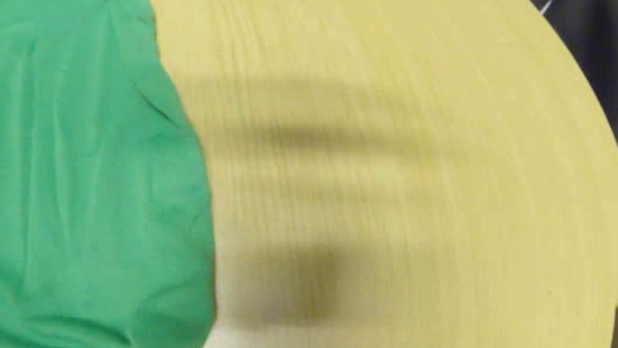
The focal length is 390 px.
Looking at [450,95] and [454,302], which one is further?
[450,95]

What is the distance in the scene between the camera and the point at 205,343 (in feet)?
0.469

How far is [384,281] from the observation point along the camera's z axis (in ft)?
0.557

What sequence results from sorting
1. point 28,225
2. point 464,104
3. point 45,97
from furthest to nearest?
1. point 464,104
2. point 45,97
3. point 28,225

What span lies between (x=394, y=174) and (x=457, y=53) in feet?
0.402

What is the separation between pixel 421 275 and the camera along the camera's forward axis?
0.174m

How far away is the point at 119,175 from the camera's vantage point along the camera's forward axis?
160 millimetres

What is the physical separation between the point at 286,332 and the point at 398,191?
0.092 meters

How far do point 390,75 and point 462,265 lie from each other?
12.3cm

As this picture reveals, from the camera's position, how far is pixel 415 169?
0.636 ft

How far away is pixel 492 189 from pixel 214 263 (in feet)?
0.523

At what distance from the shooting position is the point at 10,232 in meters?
0.136

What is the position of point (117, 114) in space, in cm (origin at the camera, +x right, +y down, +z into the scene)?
(-9.5, -3.7, 17.2)

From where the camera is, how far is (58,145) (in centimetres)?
15.9

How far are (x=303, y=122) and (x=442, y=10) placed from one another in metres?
0.174

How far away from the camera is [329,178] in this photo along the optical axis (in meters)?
0.183

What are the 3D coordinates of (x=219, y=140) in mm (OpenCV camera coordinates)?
(-43, -19, 179)

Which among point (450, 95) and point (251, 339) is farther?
point (450, 95)

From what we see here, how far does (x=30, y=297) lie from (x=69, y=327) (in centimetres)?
2.6

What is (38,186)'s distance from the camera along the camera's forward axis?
0.148 metres

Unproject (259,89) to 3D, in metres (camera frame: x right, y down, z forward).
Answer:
(-0.024, -0.050, 0.195)

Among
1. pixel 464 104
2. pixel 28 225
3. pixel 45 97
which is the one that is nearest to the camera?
pixel 28 225

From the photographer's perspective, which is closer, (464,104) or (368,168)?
(368,168)
